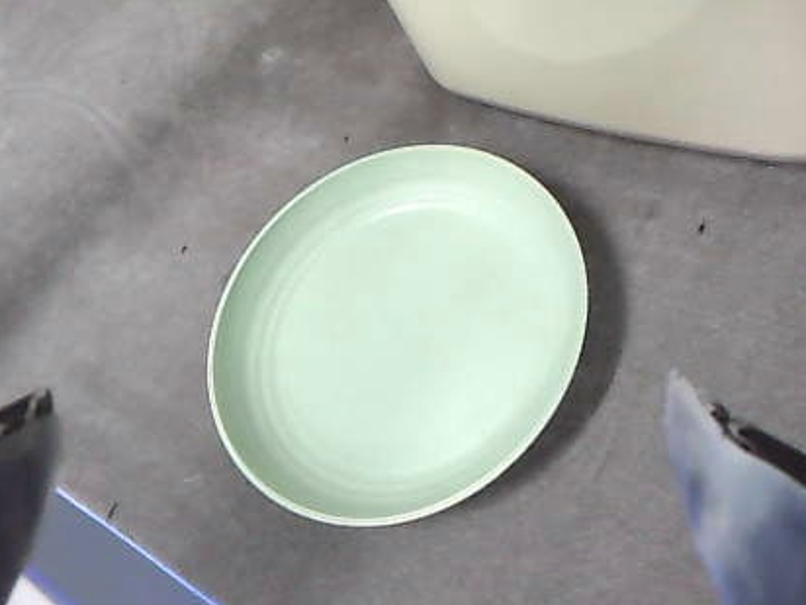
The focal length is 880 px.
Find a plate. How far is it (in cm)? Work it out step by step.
Location: (402, 320)
Opposite edges: (252, 481), (545, 188)
Size in pixels = sqrt((545 - 252)^2 + (481 - 188)^2) = 414 px
Actual size: about 19.7 cm
Depth = focal length * actual size / size in pixels = 880 * 19.7 / 414 = 41.9 cm
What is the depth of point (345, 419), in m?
0.429
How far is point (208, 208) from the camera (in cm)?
55.5
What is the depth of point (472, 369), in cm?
41.2
